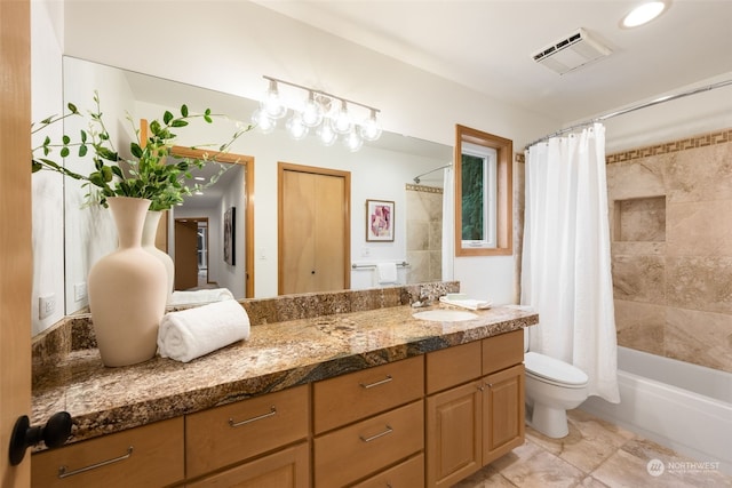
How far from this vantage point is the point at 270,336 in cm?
125

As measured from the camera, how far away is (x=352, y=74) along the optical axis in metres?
1.75

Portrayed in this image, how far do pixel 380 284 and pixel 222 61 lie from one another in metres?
1.42

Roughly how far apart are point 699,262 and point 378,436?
2.65 metres

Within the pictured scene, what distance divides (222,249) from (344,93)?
1107 millimetres

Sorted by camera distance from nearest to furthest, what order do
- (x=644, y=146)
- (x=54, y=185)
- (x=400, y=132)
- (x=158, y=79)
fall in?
(x=54, y=185) < (x=158, y=79) < (x=400, y=132) < (x=644, y=146)

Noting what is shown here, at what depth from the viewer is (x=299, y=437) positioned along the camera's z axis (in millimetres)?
956

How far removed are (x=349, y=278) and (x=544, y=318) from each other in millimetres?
1645

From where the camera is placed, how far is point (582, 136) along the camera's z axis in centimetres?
216

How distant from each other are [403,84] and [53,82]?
1.67 m

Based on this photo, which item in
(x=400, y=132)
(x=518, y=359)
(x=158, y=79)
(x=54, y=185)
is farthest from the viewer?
(x=400, y=132)

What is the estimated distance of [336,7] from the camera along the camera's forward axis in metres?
1.50

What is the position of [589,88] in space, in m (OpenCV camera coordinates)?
(1.70, -1.18, 2.26)

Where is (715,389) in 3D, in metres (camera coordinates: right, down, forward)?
(2.43, 1.01, 2.07)

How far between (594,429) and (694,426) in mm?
505

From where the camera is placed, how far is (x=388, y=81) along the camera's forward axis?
6.15 feet

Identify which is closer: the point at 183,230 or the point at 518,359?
the point at 183,230

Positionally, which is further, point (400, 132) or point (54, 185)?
point (400, 132)

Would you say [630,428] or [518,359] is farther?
[630,428]

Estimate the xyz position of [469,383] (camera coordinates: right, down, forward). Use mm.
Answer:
(487, 656, 1400)

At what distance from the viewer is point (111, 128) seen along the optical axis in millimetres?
1171

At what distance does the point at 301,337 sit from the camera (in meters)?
1.23

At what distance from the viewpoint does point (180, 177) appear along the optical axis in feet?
4.29
